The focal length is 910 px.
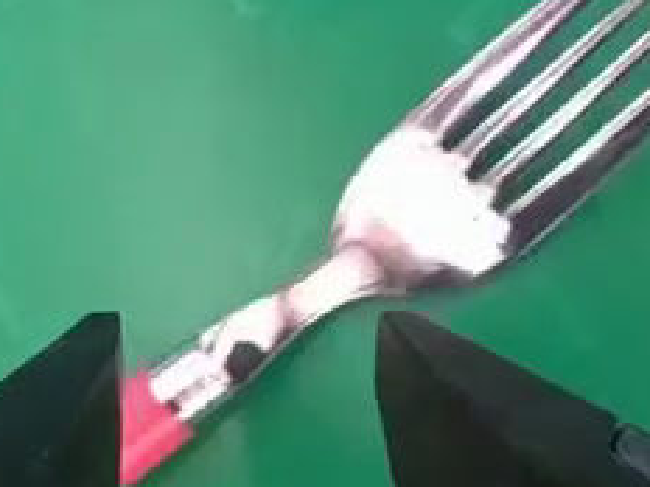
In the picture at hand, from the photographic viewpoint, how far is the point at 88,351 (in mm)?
91

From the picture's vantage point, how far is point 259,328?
14.2cm

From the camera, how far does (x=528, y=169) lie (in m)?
0.146

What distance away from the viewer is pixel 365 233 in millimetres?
146

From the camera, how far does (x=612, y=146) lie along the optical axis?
0.476 feet

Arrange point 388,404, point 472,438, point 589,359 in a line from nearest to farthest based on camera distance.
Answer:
1. point 472,438
2. point 388,404
3. point 589,359

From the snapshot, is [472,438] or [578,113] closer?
[472,438]

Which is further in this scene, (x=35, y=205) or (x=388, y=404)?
(x=35, y=205)

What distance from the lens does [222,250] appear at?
150 millimetres

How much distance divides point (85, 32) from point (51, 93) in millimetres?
13

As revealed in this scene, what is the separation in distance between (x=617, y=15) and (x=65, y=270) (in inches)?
3.86

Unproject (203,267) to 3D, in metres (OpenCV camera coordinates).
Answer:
(-0.021, 0.004, 0.149)

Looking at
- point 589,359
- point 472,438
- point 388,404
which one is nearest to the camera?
point 472,438

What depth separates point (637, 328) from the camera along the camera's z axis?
0.461 ft

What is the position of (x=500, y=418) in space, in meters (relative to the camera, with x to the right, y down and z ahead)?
(0.014, 0.015, 0.081)

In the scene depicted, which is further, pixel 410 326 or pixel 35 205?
pixel 35 205

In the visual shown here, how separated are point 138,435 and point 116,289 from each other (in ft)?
0.085

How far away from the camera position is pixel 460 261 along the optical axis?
14.4 cm

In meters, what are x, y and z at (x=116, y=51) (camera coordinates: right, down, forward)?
(-0.037, -0.034, 0.158)

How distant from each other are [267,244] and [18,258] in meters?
0.044

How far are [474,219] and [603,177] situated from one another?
0.065ft

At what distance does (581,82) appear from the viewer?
0.147 metres

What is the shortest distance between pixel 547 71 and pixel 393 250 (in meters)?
0.037
